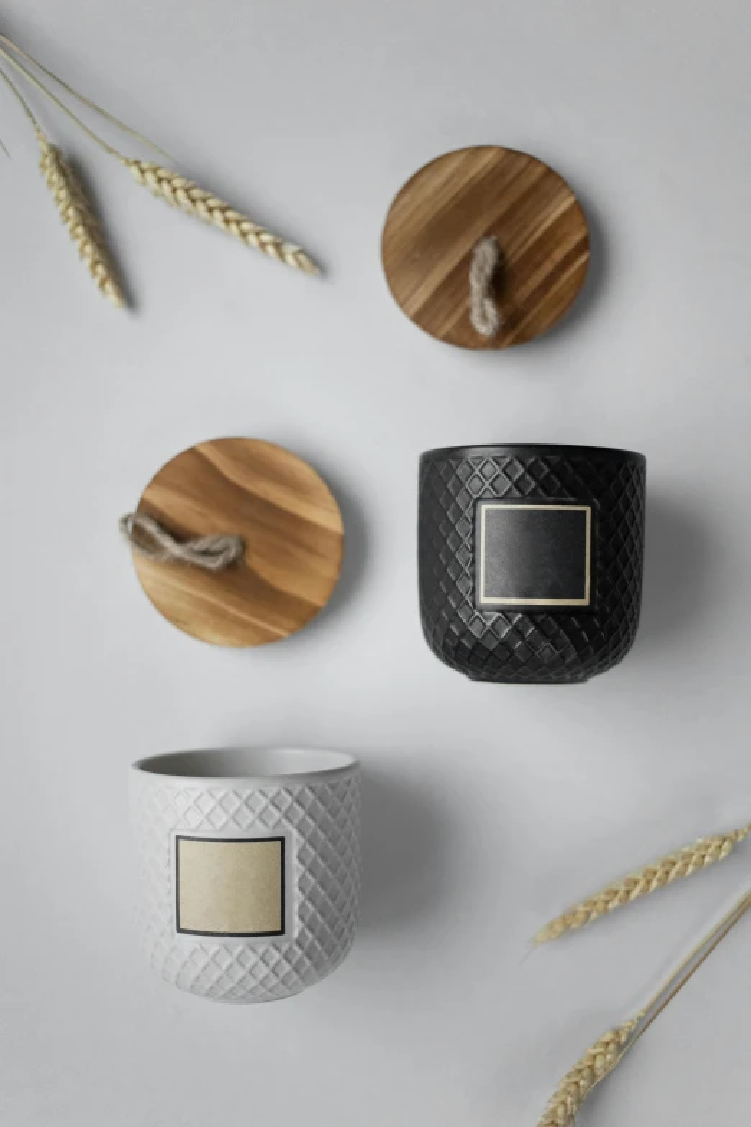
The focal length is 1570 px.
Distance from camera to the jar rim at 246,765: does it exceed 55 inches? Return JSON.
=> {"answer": false}
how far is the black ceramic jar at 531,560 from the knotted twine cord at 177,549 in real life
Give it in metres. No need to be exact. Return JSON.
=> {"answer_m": 0.15}
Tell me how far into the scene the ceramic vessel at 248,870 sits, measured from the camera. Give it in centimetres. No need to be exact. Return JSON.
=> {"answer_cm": 59}
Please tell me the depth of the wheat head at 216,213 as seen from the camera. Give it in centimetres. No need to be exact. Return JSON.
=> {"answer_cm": 64}
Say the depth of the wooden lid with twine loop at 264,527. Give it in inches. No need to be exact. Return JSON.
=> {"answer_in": 26}
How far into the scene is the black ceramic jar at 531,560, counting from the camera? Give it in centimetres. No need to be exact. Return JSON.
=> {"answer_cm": 59}
